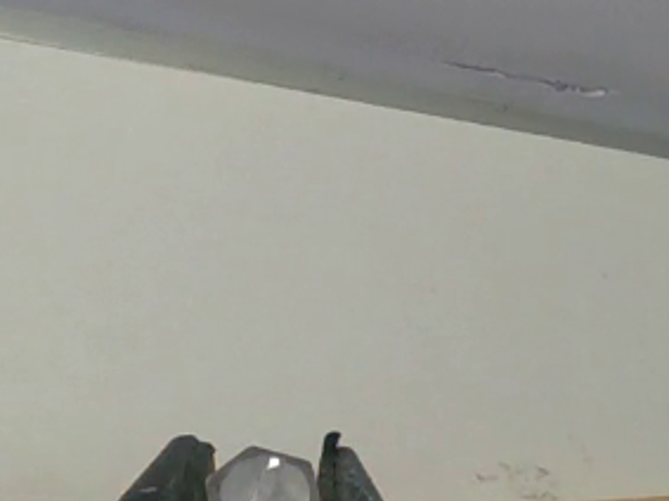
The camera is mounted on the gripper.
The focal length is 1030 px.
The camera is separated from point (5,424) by 14.1 in.
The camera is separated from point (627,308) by 19.8 in.
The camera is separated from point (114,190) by 17.3 in.
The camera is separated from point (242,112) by 19.5 in.
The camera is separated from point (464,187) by 20.3 in.
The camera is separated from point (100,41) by 20.2 in.
